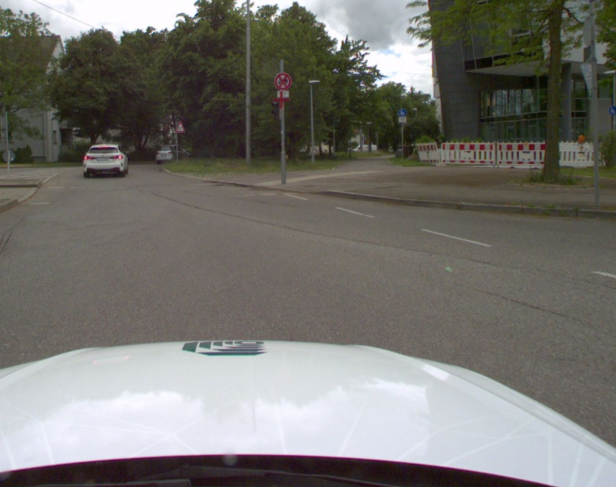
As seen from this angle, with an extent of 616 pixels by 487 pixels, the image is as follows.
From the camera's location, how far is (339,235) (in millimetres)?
8138

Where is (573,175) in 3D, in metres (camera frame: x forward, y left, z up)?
(16.92, -7.90, 2.18)

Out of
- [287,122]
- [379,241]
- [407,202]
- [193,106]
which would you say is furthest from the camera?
[193,106]

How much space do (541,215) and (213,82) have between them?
24331 millimetres

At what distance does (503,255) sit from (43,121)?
51467 millimetres

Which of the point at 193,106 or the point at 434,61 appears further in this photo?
the point at 434,61

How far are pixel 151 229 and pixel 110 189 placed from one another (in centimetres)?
819

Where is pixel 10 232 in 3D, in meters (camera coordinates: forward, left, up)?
(7.91, 5.11, 0.11)

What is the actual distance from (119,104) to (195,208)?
37472 millimetres

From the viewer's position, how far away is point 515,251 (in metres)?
7.34

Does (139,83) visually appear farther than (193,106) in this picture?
Yes

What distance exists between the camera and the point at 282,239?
7737mm

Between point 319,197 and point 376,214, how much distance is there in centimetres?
331

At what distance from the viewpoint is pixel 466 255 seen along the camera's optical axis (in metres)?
7.03

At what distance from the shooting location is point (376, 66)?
4423 centimetres

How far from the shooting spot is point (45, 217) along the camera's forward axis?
9593 mm

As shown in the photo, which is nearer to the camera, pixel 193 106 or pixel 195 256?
pixel 195 256

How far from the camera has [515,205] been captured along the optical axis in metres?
11.6

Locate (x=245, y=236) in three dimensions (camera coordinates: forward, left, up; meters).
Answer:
(7.86, 1.02, 0.11)

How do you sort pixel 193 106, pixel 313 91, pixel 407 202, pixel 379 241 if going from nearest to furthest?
pixel 379 241 < pixel 407 202 < pixel 313 91 < pixel 193 106

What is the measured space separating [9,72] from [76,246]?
40.4 metres

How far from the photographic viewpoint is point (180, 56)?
29263mm

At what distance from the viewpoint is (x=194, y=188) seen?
16.1m
